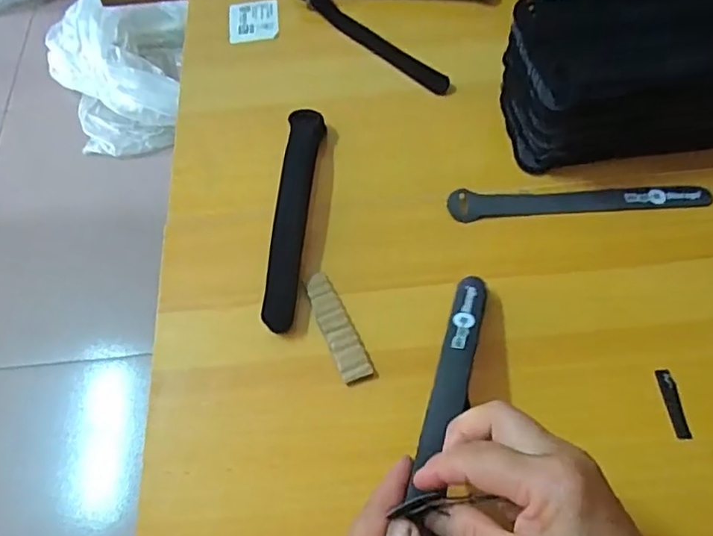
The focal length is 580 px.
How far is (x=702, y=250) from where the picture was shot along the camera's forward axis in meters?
0.396

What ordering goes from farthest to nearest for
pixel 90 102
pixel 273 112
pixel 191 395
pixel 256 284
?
1. pixel 90 102
2. pixel 273 112
3. pixel 256 284
4. pixel 191 395

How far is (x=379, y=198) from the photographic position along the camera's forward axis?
0.467 m

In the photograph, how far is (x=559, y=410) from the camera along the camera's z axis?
15.38 inches

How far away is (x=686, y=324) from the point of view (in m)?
0.378

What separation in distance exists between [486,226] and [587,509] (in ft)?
0.782

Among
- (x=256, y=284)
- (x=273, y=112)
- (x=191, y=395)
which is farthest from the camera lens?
(x=273, y=112)

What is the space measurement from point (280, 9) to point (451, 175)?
0.275 metres

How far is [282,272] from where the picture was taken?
421 millimetres

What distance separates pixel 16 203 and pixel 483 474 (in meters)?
1.313

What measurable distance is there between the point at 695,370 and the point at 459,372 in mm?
156

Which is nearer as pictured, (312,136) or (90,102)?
(312,136)

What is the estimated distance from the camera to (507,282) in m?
0.412

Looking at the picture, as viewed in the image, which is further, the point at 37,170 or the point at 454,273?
the point at 37,170

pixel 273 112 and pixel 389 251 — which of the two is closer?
pixel 389 251

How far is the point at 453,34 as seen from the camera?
54.7 centimetres

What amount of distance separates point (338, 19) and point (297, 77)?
8.1 centimetres

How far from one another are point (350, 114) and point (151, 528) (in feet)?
1.188

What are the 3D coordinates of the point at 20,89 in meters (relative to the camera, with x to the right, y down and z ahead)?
(-0.776, -0.411, 1.331)

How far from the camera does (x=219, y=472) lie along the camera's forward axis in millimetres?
363

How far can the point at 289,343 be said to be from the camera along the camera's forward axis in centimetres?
40.7

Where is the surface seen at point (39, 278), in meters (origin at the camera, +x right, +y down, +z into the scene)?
(-0.734, 0.023, 1.325)

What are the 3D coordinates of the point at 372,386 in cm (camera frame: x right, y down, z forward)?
(1.1, 7.9, 38.6)
